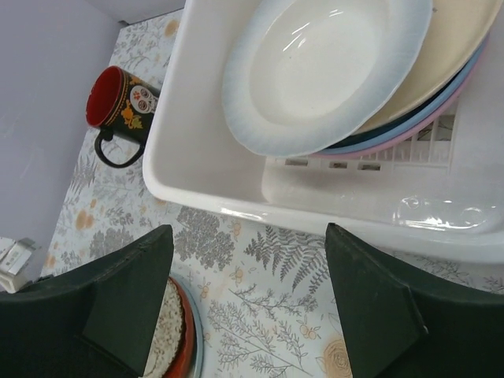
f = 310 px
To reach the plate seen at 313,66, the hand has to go right.
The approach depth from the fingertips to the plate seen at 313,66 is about 17 cm.
